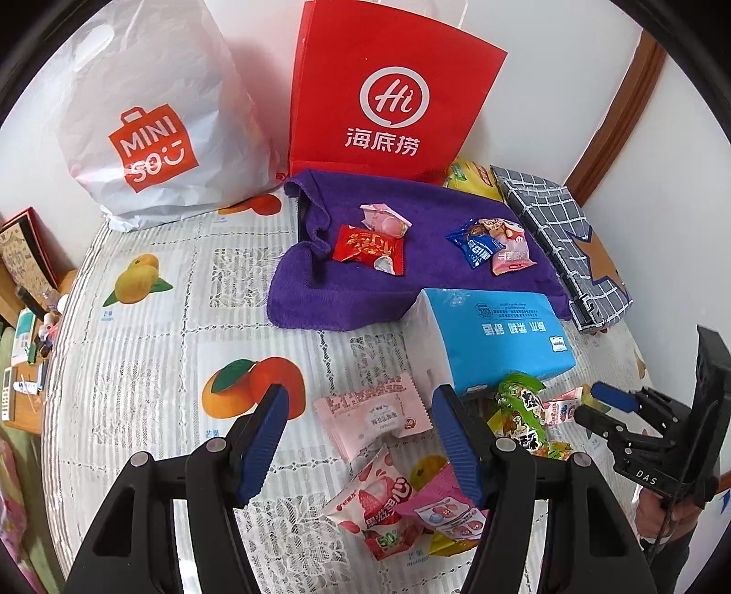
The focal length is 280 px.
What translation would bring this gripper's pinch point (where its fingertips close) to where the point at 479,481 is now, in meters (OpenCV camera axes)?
(0.033, 0.011, -0.067)

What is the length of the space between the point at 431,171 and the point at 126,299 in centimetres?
41.1

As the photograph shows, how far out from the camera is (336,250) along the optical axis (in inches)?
10.98

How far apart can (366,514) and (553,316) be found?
24.2 cm

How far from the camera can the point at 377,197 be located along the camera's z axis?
1.174ft

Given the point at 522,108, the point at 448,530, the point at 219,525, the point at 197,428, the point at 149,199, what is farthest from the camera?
the point at 522,108

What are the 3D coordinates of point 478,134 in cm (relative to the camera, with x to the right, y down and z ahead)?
(22.0, -34.5, 41.2)

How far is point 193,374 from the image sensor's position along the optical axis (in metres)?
0.194

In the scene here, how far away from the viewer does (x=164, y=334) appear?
0.204m

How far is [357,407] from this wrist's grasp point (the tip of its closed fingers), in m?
0.072

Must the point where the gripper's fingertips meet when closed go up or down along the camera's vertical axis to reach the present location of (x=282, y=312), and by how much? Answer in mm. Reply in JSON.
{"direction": "up", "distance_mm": 39}

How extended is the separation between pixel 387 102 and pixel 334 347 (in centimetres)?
28.3

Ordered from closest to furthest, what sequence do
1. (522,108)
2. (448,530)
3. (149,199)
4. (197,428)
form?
1. (448,530)
2. (197,428)
3. (149,199)
4. (522,108)

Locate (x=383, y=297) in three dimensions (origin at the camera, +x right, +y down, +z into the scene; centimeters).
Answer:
(1.8, -1.6, 22.9)

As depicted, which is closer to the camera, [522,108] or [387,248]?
[387,248]

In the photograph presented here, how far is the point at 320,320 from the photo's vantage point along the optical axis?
0.758ft

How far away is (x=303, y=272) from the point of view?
0.734 feet

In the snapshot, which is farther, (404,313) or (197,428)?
(404,313)

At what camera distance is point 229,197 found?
293 mm

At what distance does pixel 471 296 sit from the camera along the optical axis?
0.217 metres

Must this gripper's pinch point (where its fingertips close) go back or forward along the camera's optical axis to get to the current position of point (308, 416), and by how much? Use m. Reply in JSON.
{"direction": "forward", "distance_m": 0.068}

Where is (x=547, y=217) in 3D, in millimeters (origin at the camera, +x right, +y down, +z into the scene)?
(362, -194, 434)

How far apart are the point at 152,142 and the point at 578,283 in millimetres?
557

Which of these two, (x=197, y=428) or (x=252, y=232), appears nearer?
(x=197, y=428)

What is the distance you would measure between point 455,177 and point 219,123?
348 millimetres

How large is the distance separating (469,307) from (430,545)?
0.187 meters

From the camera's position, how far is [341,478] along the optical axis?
0.582ft
